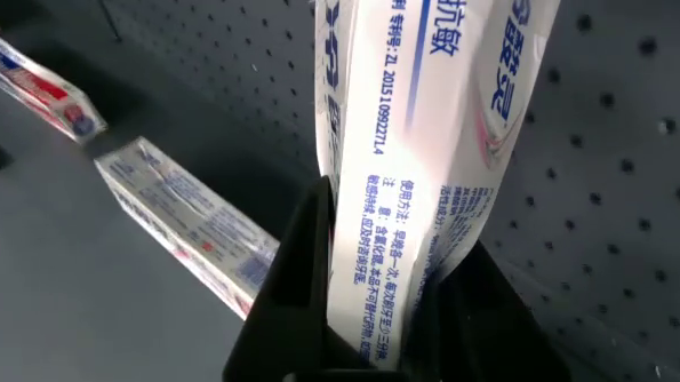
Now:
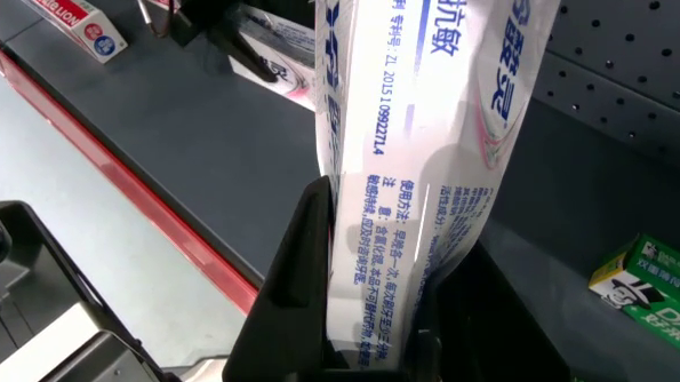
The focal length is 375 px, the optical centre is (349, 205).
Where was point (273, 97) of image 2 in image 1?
[161, 249]
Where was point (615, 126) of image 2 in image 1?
[542, 320]
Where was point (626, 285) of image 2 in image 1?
out of view
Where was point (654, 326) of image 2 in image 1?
out of view
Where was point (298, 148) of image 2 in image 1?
[177, 323]
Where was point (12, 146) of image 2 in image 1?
out of view
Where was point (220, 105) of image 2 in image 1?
[93, 255]
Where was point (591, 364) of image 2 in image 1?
out of view
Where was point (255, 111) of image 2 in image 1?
[135, 266]
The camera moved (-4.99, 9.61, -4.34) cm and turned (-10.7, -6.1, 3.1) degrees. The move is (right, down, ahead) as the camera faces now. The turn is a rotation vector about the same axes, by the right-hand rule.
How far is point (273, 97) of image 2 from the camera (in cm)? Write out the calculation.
In image 1: (161, 249)
Lens distortion: small
Corrected for the turn = (161, 249) rotated by (10.7, 6.1, -3.1) degrees = (210, 187)
Parallax in y = 187 − 97 = 90 px
Pixels from centre = 187 − 205 = -18 px
Depth = (focal length × move down − pixels from centre × move ahead) ÷ parallax = (375 × 9.61 − (-18) × (-4.34)) ÷ 90 = (3603.75 − 78.12) ÷ 90 = 3525.63 ÷ 90 = 39.2 cm
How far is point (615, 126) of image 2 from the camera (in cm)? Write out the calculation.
In image 1: (542, 320)
Lens distortion: small
Corrected for the turn = (542, 320) rotated by (10.7, 6.1, -3.1) degrees = (591, 240)
Parallax in y = 240 − 126 = 114 px
Pixels from centre = 240 − 205 = 35 px
Depth = (focal length × move down − pixels from centre × move ahead) ÷ parallax = (375 × 9.61 − 35 × (-4.34)) ÷ 114 = (3603.75 − (-151.9)) ÷ 114 = 3755.65 ÷ 114 = 32.9 cm
